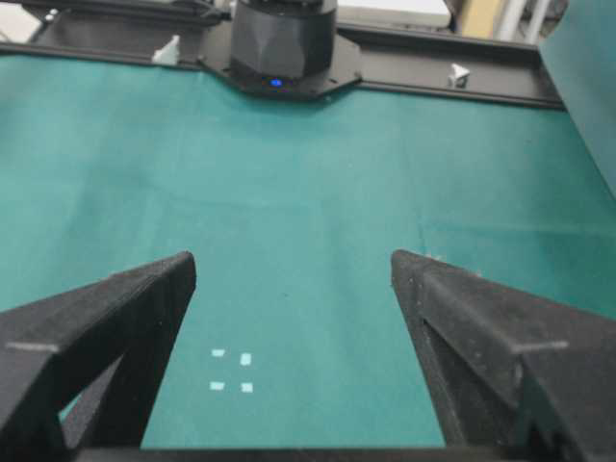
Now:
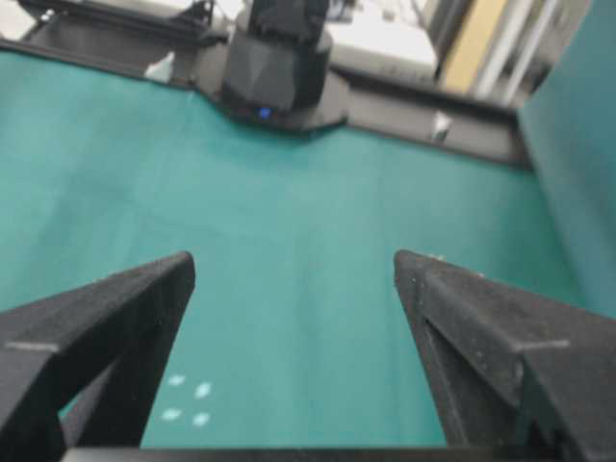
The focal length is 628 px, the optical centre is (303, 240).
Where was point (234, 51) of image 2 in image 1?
[238, 26]
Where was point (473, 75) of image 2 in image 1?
[491, 21]
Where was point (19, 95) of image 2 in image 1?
[31, 96]
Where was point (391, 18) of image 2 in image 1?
out of view
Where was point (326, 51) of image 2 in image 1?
[331, 12]
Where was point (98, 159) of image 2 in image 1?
[115, 148]
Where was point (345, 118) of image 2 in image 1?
[359, 79]
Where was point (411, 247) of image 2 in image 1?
[440, 200]
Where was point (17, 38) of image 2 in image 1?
[24, 41]
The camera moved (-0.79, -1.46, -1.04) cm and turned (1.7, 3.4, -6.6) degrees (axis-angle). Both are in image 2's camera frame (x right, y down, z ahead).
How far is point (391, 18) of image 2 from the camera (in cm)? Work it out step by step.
Match in image 1: out of view, so can't triangulate
Estimated depth ≈ 107.5 cm
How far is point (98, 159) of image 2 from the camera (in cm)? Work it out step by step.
Match in image 1: (115, 148)
Lens distortion: small
With the camera's turn undone = (115, 148) rotated by (-1.7, -3.4, 6.6) degrees = (86, 142)
Disparity in y = 142 - 159 = -17 px
Pixels from centre = 142 - 240 = -98 px
Depth = (focal length · move down - pixels from centre · move ahead) / disparity = (628 · (-1.46) - (-98) · (-1.04)) / (-17) = (-916.88 - 101.92) / (-17) = -1018.8 / (-17) = 59.9 cm
